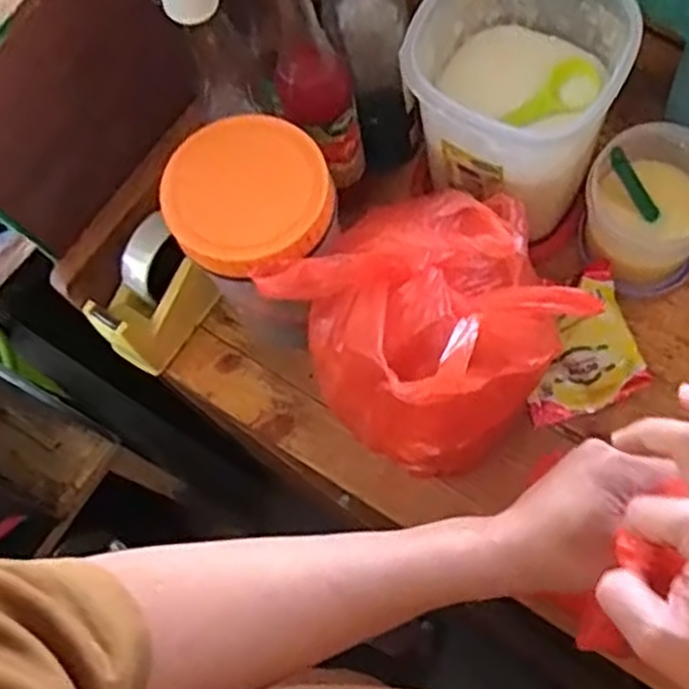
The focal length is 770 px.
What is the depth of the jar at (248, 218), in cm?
64.6
